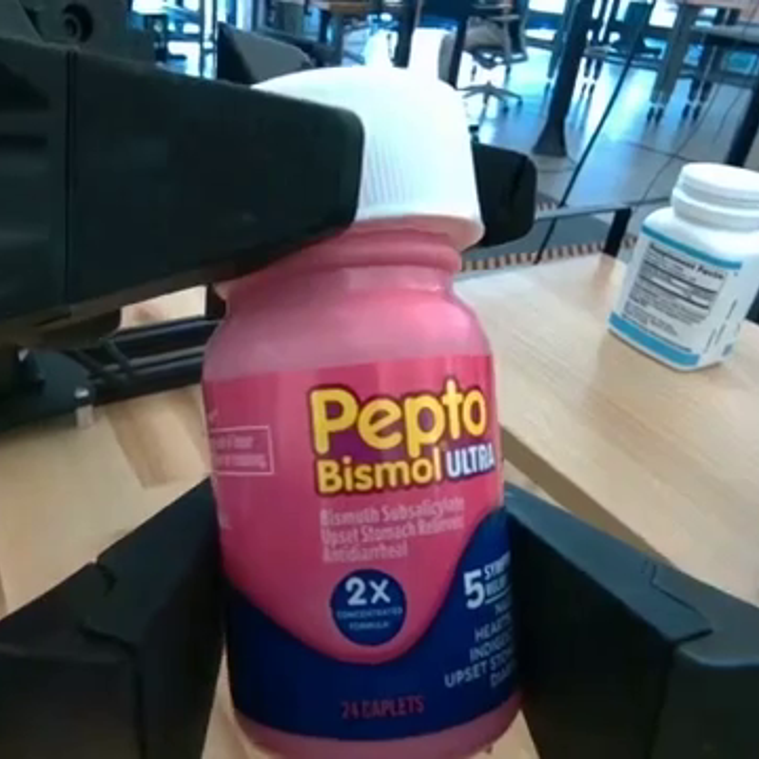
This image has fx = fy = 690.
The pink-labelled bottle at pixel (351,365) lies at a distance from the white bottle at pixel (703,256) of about 27.9 cm.
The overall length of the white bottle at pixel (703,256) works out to 8.7 cm.
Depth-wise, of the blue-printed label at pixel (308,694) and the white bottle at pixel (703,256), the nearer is the blue-printed label.
